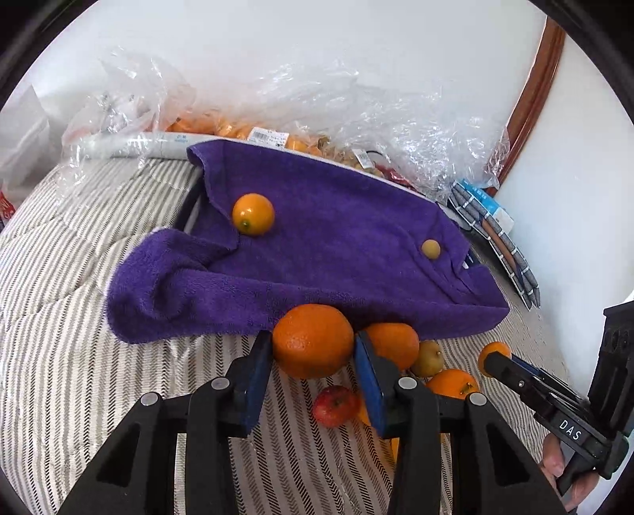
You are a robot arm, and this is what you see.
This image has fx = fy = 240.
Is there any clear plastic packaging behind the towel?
Yes, there is clear plastic packaging behind it.
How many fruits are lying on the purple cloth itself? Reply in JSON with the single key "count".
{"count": 2}
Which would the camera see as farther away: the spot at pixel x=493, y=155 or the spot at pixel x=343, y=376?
The spot at pixel x=493, y=155.
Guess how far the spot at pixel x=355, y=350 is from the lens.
~11.5 centimeters.
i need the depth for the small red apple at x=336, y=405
~10.9 centimeters.
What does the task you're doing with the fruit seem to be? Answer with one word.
Sorting
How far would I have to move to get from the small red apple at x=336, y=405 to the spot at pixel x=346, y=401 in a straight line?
~0.6 centimeters.
